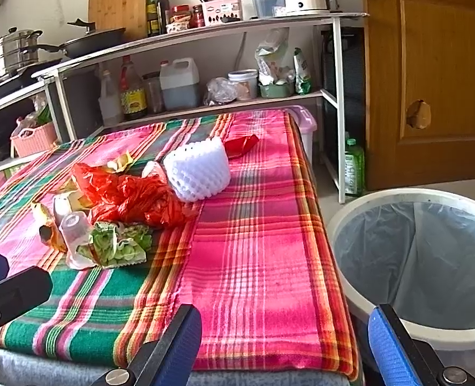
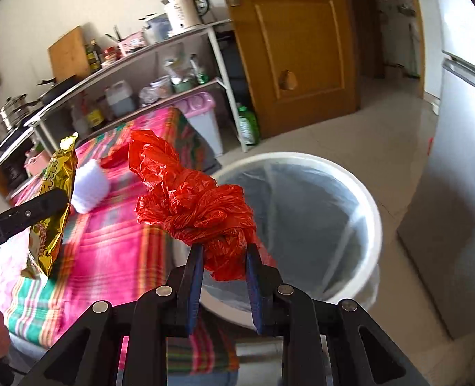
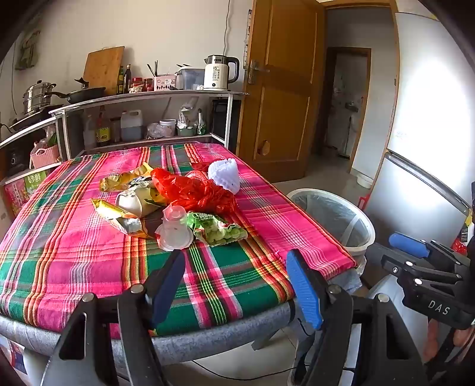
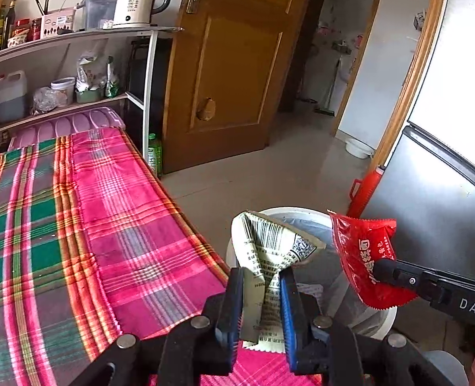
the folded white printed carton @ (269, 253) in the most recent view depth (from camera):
11.6 centimeters
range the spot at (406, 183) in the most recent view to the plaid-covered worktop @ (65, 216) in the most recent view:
75.0 centimeters
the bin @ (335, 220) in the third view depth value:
47.9 centimeters
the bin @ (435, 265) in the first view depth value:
38.1 centimeters
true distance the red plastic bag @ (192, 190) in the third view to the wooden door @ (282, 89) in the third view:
132.7 centimeters
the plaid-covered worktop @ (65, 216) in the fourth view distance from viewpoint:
22.6 centimeters
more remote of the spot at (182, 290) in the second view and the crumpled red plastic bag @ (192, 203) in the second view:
The crumpled red plastic bag @ (192, 203) in the second view
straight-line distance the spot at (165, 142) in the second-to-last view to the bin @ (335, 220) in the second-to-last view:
120.8 centimeters
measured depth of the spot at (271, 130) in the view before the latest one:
132.1 centimeters
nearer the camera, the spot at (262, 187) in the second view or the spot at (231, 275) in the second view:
The spot at (231, 275) in the second view
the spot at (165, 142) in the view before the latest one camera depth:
122.4 centimeters
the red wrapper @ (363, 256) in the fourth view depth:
17.8 centimeters
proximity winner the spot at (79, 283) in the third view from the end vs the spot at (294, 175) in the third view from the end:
The spot at (79, 283) in the third view from the end
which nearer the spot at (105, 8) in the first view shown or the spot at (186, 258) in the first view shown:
The spot at (186, 258) in the first view shown
